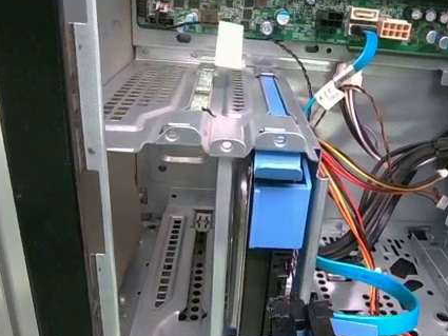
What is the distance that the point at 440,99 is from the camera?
293mm

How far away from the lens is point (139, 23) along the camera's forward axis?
0.27 m

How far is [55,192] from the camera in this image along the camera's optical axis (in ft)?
0.44

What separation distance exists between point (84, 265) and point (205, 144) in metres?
0.06

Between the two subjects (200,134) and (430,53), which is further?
(430,53)

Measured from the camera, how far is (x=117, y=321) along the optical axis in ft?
0.55

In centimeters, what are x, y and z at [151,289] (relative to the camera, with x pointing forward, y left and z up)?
(24.8, 4.2, -7.1)

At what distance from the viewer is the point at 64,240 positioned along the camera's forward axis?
142 millimetres

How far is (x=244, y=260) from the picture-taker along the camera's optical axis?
0.562 ft

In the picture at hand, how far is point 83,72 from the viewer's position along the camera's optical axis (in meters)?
0.12

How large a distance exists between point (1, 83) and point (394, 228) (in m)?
0.31

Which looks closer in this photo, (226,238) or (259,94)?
(226,238)

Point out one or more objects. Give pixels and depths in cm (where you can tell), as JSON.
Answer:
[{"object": "disk", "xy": [279, 204], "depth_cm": 15.4}, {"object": "light blue flat cable", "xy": [409, 318]}]

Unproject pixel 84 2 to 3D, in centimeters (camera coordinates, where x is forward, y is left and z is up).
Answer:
(11.7, 3.8, 4.5)

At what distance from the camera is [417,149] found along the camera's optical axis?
10.04 inches

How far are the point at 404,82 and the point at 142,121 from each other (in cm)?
20.7

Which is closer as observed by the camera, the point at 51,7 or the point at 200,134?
the point at 51,7
